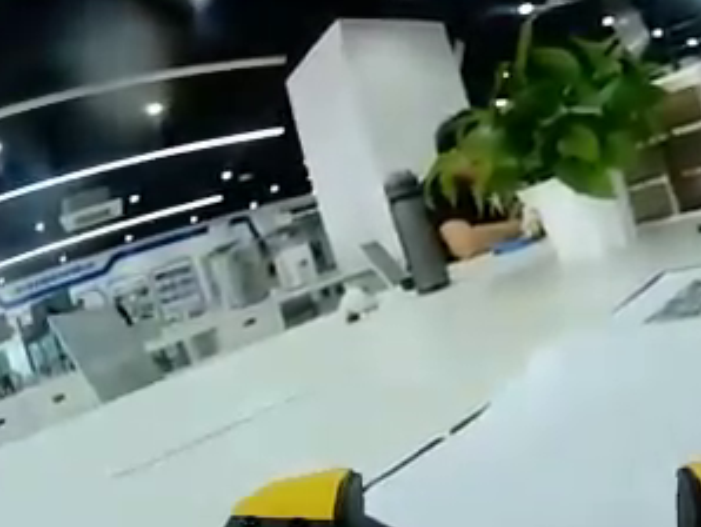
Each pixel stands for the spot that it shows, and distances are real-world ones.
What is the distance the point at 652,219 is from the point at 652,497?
0.749 metres

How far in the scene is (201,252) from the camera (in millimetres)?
6207

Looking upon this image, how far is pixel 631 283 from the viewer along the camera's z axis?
43.1cm

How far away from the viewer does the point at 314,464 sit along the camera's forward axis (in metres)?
0.296

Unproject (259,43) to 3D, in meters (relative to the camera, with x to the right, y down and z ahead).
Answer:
(-0.887, -1.834, 3.997)

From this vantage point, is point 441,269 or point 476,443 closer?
point 476,443

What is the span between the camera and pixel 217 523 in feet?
0.822

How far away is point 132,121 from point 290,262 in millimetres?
2386

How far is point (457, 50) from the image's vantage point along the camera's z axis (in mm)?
4021

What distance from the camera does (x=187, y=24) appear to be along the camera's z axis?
3.462m

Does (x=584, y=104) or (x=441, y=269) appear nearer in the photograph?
(x=584, y=104)

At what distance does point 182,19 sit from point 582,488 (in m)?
4.026

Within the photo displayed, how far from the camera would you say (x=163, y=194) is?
5964 mm

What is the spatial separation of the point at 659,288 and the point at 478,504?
294 mm

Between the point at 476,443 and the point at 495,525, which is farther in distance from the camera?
the point at 476,443

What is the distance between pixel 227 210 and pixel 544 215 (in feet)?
18.471

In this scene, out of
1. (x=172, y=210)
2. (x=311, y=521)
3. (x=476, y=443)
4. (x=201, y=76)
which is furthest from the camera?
(x=172, y=210)

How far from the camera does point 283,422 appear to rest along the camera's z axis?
417 mm

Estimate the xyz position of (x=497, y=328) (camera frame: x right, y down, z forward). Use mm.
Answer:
(144, 65, 476)

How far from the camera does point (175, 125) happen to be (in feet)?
16.393

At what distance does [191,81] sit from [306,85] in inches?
48.03

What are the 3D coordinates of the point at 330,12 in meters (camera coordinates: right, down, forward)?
(-0.286, -2.062, 3.849)

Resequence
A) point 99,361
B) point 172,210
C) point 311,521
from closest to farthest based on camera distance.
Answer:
point 311,521
point 99,361
point 172,210
